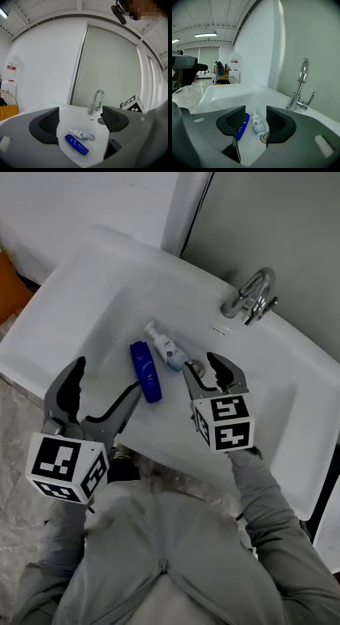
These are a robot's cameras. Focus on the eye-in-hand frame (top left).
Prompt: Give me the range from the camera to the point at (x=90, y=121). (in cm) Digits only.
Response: 37.5

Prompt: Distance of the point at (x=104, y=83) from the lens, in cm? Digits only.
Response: 68.4

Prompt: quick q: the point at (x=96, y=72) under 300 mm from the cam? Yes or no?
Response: No

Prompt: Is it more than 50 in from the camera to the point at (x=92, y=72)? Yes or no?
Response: No

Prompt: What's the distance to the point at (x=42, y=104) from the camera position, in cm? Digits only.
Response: 37.1

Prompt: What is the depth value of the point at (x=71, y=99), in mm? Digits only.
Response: 626

